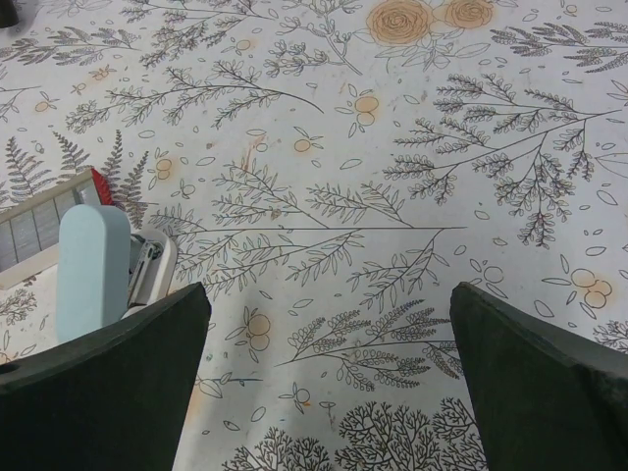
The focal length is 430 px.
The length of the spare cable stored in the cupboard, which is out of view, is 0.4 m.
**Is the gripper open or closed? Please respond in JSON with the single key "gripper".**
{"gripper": "open"}

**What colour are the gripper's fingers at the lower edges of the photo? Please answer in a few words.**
Black or very dark grey

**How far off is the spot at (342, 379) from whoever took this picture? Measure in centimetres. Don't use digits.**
eighteen centimetres

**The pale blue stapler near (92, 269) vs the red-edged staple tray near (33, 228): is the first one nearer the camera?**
yes

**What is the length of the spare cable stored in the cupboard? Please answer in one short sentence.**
The spare cable is 0.4 m long.

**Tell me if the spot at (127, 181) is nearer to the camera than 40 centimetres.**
yes

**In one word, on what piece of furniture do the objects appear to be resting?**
Table

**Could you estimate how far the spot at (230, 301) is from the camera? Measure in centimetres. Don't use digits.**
twenty centimetres

